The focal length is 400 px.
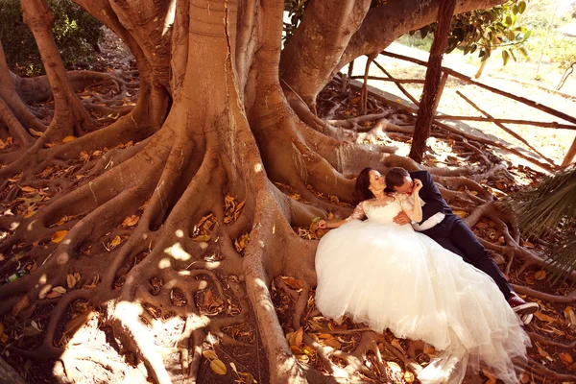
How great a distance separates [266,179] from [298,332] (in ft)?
4.15

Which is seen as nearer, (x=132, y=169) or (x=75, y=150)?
(x=132, y=169)

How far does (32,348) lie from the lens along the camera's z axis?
2.53m

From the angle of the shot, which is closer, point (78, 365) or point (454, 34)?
point (78, 365)

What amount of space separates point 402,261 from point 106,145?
11.5 ft

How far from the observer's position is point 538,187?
129 inches

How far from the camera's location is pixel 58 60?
4.54m

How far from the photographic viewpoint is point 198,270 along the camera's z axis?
120 inches

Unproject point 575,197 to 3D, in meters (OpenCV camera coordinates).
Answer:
(2.05, 0.04, 2.81)

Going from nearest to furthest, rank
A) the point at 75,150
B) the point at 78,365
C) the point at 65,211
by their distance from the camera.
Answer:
the point at 78,365
the point at 65,211
the point at 75,150

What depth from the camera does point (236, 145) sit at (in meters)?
3.55

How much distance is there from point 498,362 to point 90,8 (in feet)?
15.7

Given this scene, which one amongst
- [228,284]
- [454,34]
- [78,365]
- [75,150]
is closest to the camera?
[78,365]

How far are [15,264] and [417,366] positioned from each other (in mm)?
3136

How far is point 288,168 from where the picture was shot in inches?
158

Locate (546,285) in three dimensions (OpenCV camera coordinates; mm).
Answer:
(2347, 849, 3584)

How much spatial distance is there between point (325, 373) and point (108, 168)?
2848 millimetres

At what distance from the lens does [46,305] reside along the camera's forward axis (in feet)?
9.34

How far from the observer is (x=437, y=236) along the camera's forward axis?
3.32m

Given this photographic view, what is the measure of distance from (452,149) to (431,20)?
1889mm

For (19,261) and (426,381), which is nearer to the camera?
(426,381)

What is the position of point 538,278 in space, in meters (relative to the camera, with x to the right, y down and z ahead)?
(2.29, 0.80, 3.62)

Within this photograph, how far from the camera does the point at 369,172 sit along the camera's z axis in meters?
3.35
